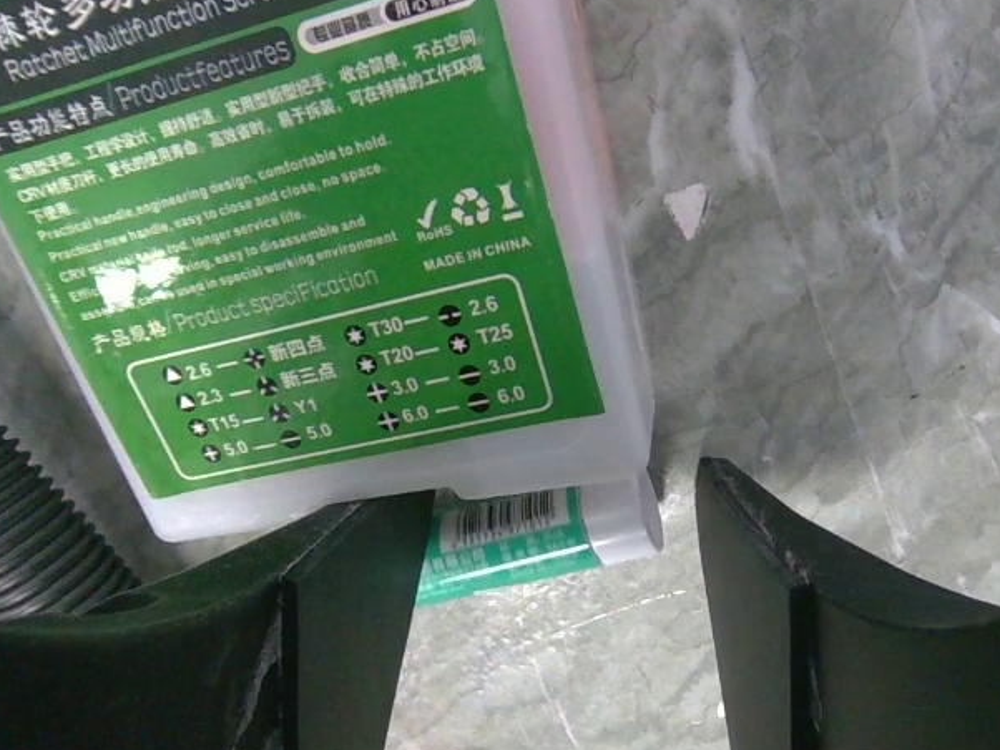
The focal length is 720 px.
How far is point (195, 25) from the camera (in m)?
0.087
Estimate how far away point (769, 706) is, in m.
0.089
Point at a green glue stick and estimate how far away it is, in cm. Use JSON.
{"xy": [519, 540], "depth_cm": 14.0}
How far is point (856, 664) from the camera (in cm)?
6.0
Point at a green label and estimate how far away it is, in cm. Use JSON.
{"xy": [269, 194], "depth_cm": 9.5}
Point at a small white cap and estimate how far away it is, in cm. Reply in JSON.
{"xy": [622, 515], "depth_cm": 13.8}
